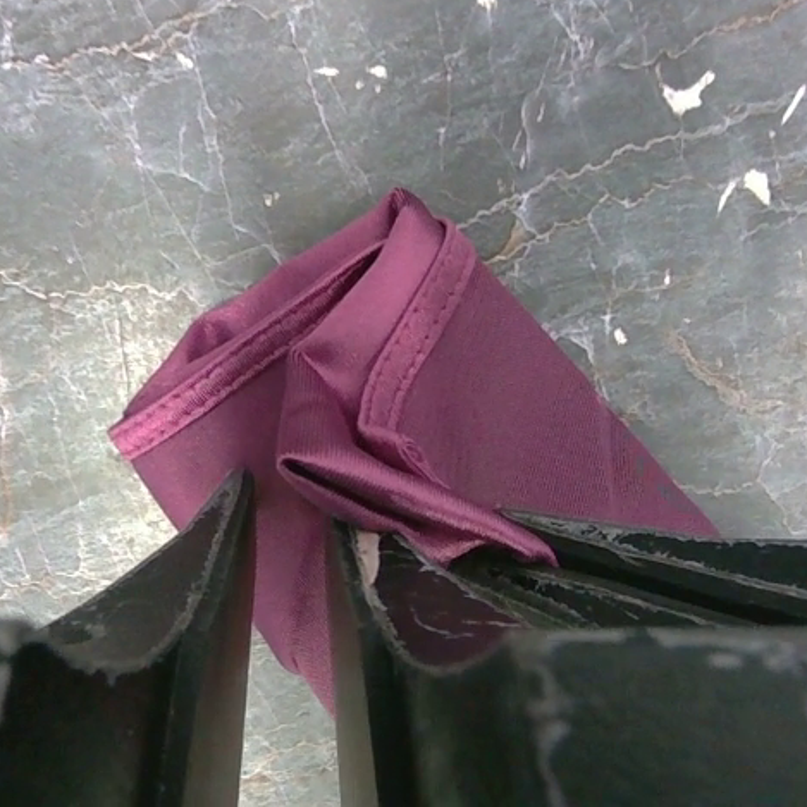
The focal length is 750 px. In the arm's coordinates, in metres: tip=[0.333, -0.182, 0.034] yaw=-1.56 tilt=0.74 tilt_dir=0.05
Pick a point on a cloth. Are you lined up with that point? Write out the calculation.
Cloth: at (374, 384)
Spot straight below the gripper: (288, 483)
Gap right in the picture ≈ 0.016 m
Gap up in the picture ≈ 0.023 m
Picture right, in the arm's axes = (cos(yaw), sin(yaw)) = (cos(-1.56), sin(-1.56)) = (0.011, -1.000)
Picture up, in the arm's axes = (-sin(yaw), cos(yaw)) = (1.000, 0.011)
Move = gap right × picture right + gap up × picture up = 0.016 × (0.011, -1.000) + 0.023 × (1.000, 0.011) = (0.023, -0.016) m
Target = tip + move = (0.333, -0.182) + (0.023, -0.016) = (0.356, -0.198) m
Distance to move = √(0.023² + (-0.016)²) = 0.028 m
Lined up (within 0.02 m)? 0.028 ≥ 0.02, so no
